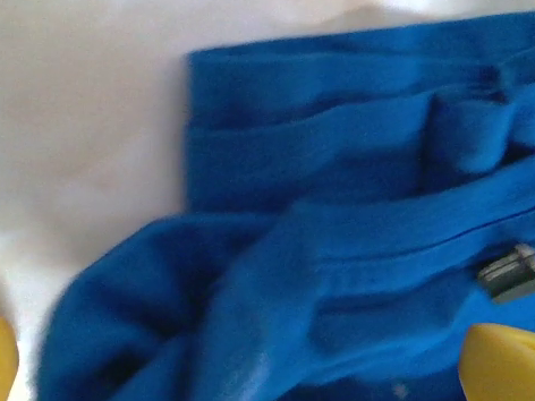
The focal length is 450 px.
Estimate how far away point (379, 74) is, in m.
0.117
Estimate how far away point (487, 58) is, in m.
0.134
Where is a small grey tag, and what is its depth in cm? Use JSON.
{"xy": [510, 273], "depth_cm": 12.2}
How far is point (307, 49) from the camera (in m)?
0.111
